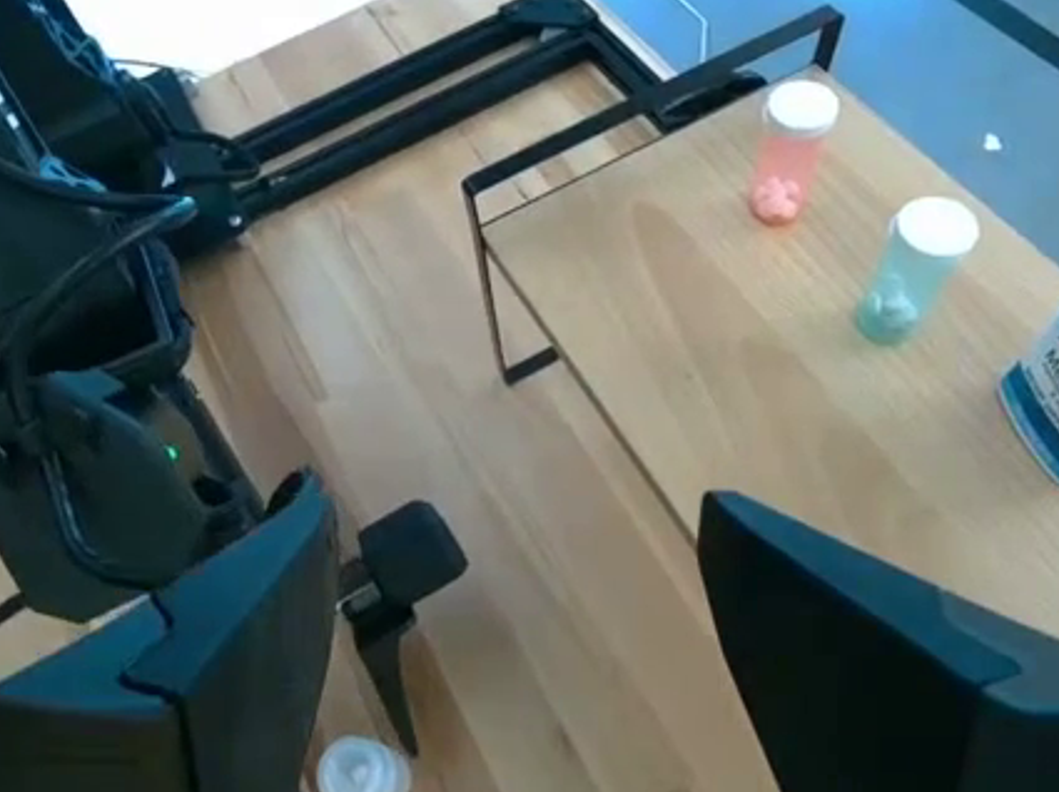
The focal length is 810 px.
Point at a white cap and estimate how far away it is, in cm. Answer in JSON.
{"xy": [801, 103], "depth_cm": 32.0}
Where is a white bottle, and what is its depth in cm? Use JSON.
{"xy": [365, 773], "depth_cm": 36.3}
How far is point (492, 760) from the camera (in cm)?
41.2
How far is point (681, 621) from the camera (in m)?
0.43
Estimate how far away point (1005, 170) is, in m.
1.60
